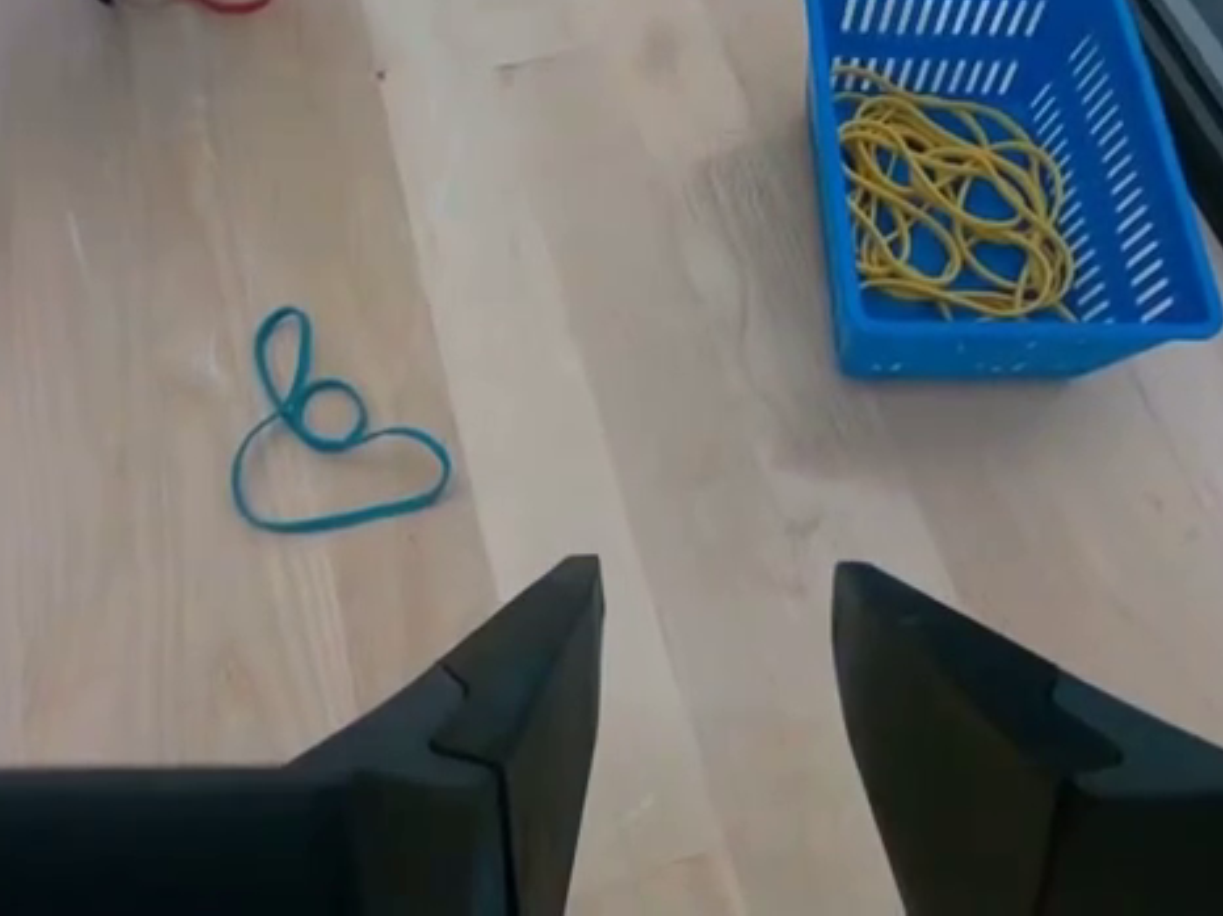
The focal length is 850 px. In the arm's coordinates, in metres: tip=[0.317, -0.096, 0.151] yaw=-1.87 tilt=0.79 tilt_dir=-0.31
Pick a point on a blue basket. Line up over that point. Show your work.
Blue basket: pixel (1003, 38)
Where the gripper would land: (671, 730)
Error right in the picture ~ 0.126 m
Error up in the picture ~ 0.247 m
Picture right, in the arm's axes = (cos(yaw), sin(yaw)) = (cos(-1.87), sin(-1.87)) = (-0.295, -0.956)
Picture up, in the arm's axes = (-sin(yaw), cos(yaw)) = (0.956, -0.295)
Move = error right * picture right + error up * picture up = 0.126 * (-0.295, -0.956) + 0.247 * (0.956, -0.295) = (0.199, -0.193) m
New position = tip + move = (0.317, -0.096) + (0.199, -0.193) = (0.516, -0.289) m
Length of the move = sqrt(0.199**2 + (-0.193)**2) = 0.277 m
Lined up before moving (within 0.02 m)? 0.277 >= 0.02, so no
